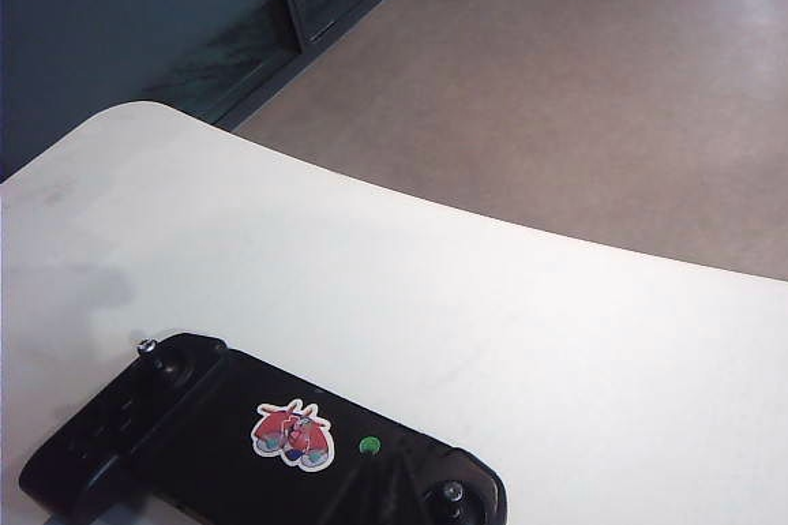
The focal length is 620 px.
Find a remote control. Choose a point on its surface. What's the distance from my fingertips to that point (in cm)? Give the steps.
Where the fingertips would meet: pixel (386, 479), depth ≈ 9.6 cm
Remote control: pixel (206, 437), depth ≈ 30.9 cm
Ahead = object depth - fingertip depth = 30.9 - 9.6 = 21.3 cm
Right of the fingertips ≈ -10.9 cm
Down from the fingertips ≈ 6.2 cm
Total distance = sqrt(ahead^2 + right^2 + down^2) = sqrt(21.3^2 + (-10.9)^2 + 6.2^2) = 24.7 cm
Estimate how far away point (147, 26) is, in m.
1.42
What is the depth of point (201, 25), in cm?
154.9
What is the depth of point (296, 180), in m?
0.48
